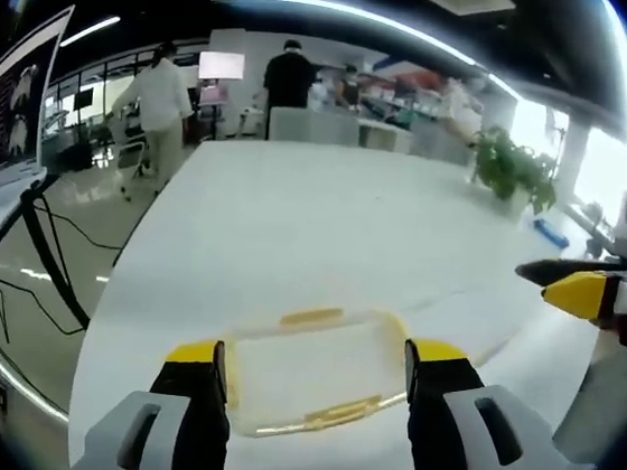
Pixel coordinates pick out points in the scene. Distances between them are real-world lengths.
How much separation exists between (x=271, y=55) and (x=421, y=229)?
191.02 inches

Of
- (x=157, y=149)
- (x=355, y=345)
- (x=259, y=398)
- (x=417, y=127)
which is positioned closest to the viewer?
(x=259, y=398)

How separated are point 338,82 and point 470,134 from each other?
9.764 ft

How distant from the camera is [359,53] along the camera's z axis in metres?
3.971

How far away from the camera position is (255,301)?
0.832ft

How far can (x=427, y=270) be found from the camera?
33.5 centimetres

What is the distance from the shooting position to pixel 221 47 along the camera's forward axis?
325.8cm

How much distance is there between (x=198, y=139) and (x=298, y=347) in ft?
13.189

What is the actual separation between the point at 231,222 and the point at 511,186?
84.8 cm

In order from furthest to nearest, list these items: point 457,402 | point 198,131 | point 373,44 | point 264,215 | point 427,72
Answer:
point 427,72
point 373,44
point 198,131
point 264,215
point 457,402

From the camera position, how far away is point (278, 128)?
96.7 centimetres

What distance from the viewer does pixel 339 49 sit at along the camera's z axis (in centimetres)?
388.3

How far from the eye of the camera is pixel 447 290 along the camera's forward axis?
0.980 feet

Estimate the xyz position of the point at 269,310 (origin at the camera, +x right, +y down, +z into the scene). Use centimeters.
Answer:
(-4.8, 8.2, 24.6)

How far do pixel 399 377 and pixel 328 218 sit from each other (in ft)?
0.997

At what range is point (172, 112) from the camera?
4.650ft

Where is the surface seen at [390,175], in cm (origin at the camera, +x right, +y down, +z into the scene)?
(25.8, -20.2, 75.6)

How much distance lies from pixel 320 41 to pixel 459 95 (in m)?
4.024

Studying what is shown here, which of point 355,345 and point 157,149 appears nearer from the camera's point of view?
point 355,345

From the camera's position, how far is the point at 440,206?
58.0cm

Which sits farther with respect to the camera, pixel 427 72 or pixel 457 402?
pixel 427 72

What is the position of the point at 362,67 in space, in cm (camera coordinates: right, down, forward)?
(105.0, -362.9, 415.2)

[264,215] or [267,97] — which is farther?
[267,97]
